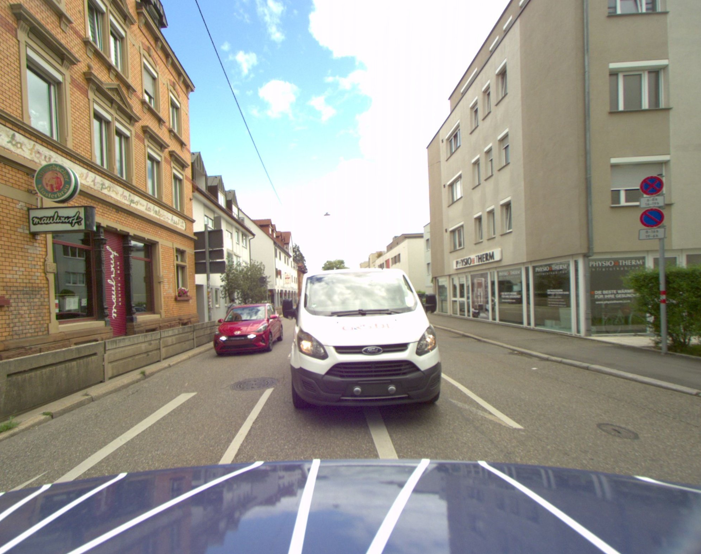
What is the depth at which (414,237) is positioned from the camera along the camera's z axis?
56.3 meters

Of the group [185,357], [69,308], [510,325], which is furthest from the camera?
[510,325]

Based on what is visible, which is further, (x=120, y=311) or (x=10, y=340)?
(x=120, y=311)

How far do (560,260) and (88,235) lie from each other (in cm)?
1314

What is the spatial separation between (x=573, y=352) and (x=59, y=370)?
434 inches

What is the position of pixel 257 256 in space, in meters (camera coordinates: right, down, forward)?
(-12.77, -2.66, 42.01)

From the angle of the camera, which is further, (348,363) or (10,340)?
(10,340)

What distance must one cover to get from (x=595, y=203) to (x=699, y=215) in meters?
2.94

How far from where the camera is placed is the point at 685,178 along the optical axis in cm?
1062

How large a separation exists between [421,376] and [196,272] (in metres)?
14.0

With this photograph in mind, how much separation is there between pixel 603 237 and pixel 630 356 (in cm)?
400

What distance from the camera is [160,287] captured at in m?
11.1

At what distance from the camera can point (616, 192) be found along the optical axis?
10.7m

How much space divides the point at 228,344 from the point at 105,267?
4.18 metres

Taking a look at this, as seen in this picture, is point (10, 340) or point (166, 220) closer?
point (10, 340)

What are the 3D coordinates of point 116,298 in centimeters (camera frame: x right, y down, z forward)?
(-708, 65, 895)

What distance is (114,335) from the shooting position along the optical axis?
869cm

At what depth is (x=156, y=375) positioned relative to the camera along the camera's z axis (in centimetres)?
693

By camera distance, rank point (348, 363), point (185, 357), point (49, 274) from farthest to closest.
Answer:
point (185, 357) > point (49, 274) > point (348, 363)

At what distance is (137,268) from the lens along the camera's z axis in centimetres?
1362

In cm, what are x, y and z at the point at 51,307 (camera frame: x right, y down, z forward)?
(-671, 66, 649)

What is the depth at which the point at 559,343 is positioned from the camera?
9942 millimetres

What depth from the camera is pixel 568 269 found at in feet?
36.6
